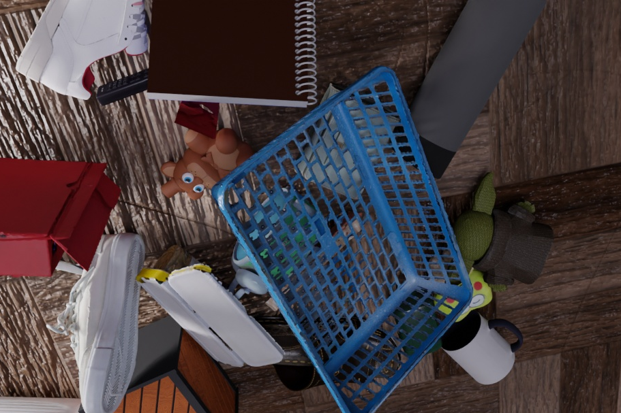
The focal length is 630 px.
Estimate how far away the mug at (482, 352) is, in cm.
97.5
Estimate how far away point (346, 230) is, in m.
0.854
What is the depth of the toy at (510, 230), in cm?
89.8
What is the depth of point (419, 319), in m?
0.912
